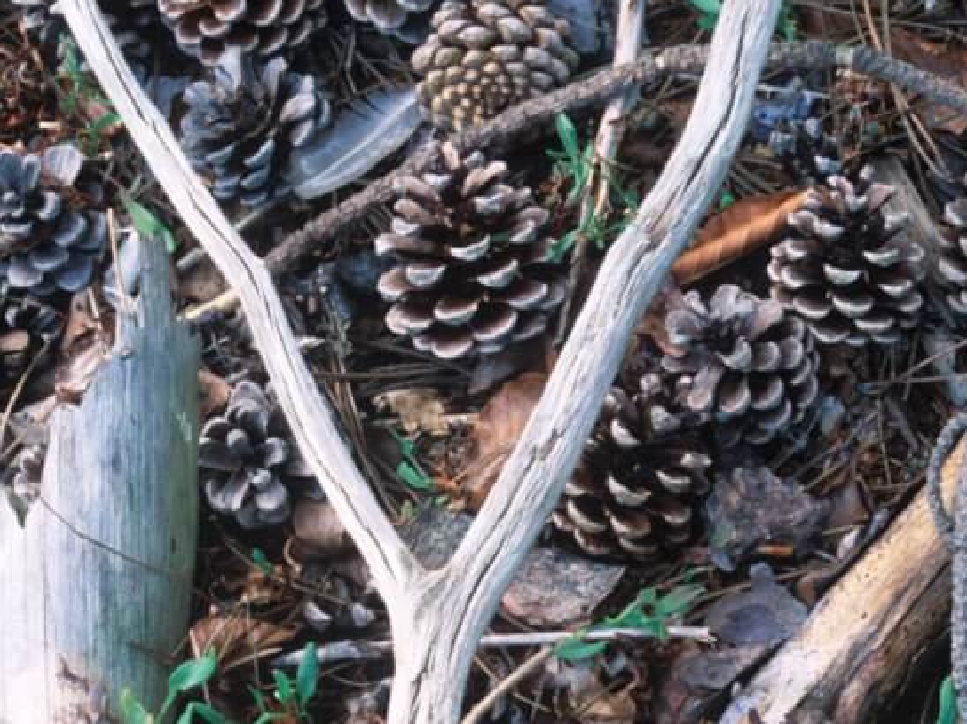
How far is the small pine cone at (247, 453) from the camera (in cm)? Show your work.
Edge pixels: (247, 377), (247, 530)
Actual span ~ 22.0 cm
Span in the image = 530 - 377 = 153 px
Focal length ~ 1830 px
Distance from the camera = focal length * actual span / span in the image = 1830 * 22.0 / 153 = 263.1 cm
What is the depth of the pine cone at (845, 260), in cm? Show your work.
Edge pixels: (847, 174), (848, 348)
Actual span ~ 25.0 cm
Span in the image = sqrt((848 - 847)**2 + (348 - 174)**2) = 174 px
Distance from the camera = focal length * actual span / span in the image = 1830 * 25.0 / 174 = 262.9 cm
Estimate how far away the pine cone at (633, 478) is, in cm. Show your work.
Edge pixels: (659, 378), (580, 551)
Actual span ~ 26.6 cm
Span in the image = sqrt((659 - 580)**2 + (551 - 378)**2) = 190 px
Distance from the camera = focal length * actual span / span in the image = 1830 * 26.6 / 190 = 256.2 cm
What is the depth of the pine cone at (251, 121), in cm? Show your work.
Edge pixels: (248, 53), (248, 205)
Actual span ~ 23.0 cm
Span in the image = 205 - 53 = 152 px
Distance from the camera = focal length * actual span / span in the image = 1830 * 23.0 / 152 = 276.9 cm
